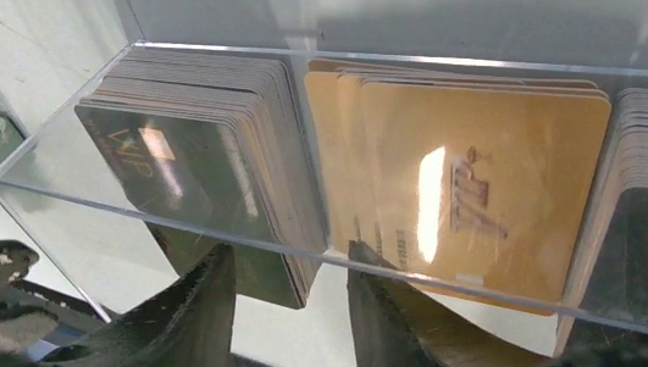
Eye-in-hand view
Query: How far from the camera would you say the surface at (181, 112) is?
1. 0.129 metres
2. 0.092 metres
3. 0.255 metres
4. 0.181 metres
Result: 1. 0.129 metres
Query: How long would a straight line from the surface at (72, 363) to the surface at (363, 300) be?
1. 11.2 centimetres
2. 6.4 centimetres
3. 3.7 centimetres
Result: 2. 6.4 centimetres
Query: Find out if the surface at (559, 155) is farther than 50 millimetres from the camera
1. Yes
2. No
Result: 1. Yes
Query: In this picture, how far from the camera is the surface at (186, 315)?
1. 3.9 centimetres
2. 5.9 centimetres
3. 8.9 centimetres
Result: 3. 8.9 centimetres
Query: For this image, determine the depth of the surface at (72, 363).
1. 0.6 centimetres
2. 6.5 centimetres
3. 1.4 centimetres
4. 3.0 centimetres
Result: 2. 6.5 centimetres
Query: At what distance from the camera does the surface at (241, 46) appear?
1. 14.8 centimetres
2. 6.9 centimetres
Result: 1. 14.8 centimetres
